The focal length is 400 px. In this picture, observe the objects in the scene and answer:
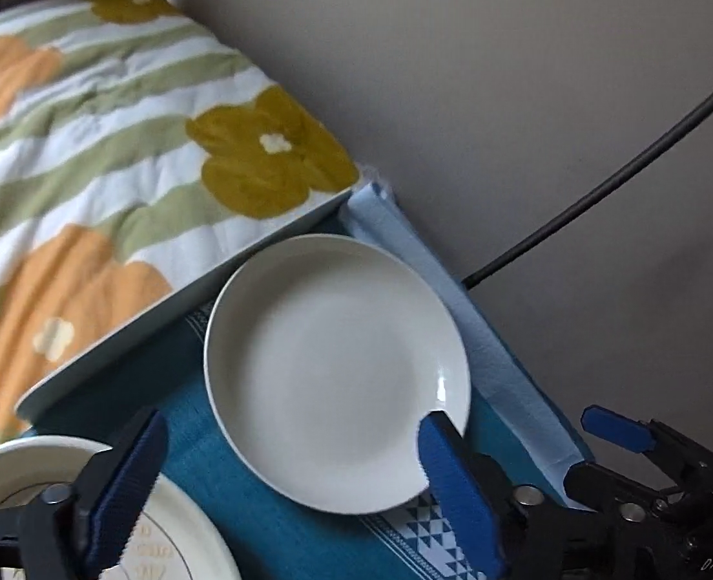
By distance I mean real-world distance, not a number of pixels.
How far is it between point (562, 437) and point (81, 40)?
828 mm

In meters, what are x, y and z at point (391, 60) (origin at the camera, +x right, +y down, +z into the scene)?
(0.068, -0.368, 0.564)

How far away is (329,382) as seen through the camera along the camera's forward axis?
0.232m

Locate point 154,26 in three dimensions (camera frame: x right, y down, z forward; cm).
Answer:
(-34.3, -49.5, 54.0)

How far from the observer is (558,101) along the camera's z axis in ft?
1.458

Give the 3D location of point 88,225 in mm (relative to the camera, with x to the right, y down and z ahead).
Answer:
(-301, -80, 374)

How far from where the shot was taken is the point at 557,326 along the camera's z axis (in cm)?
60.2

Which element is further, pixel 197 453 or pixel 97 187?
pixel 97 187

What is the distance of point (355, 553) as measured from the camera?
0.642ft

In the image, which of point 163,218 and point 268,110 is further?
point 268,110

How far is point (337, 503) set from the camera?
0.192 metres

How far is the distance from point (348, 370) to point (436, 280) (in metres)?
0.082

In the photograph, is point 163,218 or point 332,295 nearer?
point 332,295

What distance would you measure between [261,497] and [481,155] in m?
0.543

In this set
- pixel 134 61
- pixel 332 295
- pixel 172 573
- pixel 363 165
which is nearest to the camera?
pixel 172 573

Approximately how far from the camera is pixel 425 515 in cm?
22.3

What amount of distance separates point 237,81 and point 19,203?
1.280 ft

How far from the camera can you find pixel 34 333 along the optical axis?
11.63 inches

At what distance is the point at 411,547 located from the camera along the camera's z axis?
0.691 feet

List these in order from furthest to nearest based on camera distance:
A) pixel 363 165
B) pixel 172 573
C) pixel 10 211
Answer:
pixel 363 165 > pixel 10 211 > pixel 172 573

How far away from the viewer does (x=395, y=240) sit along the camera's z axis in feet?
0.850

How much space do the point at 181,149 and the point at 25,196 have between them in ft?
0.703

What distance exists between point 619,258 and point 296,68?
642 mm
